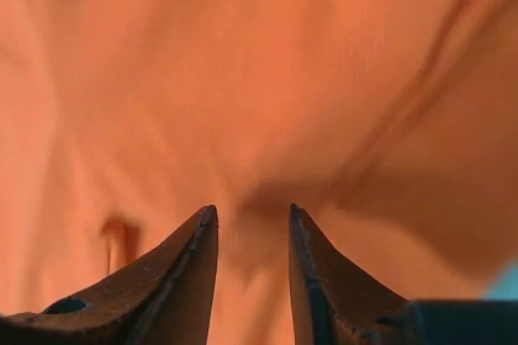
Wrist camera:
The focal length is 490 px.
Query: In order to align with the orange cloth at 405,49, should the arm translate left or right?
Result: right
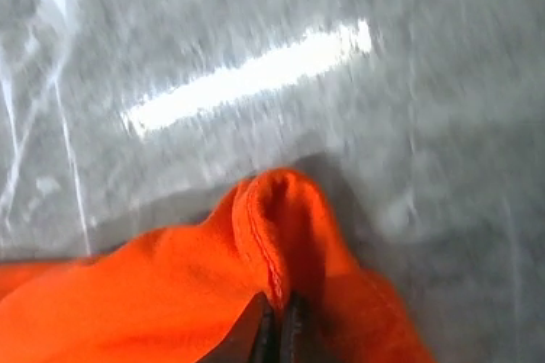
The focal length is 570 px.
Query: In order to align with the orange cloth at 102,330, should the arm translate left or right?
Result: left
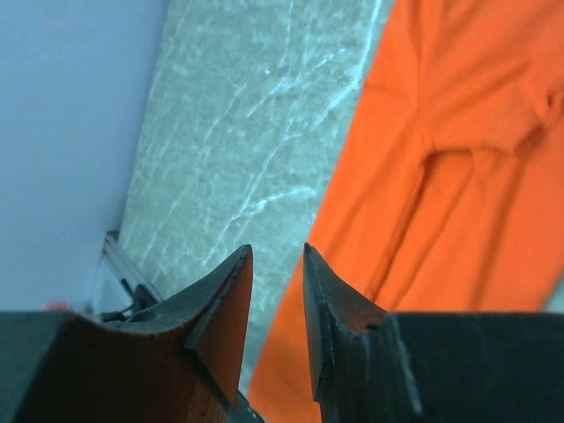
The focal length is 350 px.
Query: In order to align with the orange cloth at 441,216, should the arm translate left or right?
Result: right
